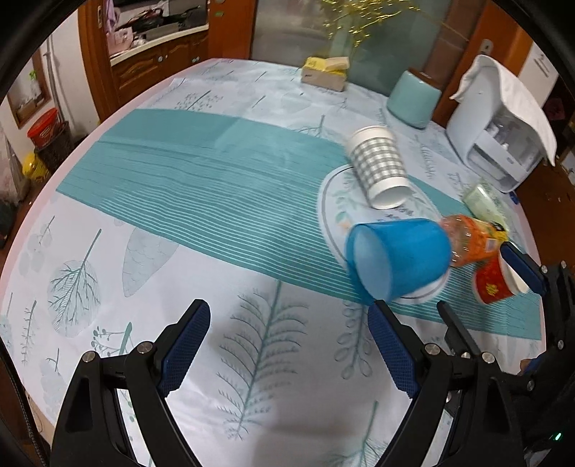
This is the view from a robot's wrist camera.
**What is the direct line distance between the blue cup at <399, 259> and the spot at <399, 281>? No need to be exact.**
I get 0.02 m.

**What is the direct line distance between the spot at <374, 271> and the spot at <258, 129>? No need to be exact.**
I get 0.25 m.

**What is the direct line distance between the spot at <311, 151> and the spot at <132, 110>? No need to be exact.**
I get 0.36 m.

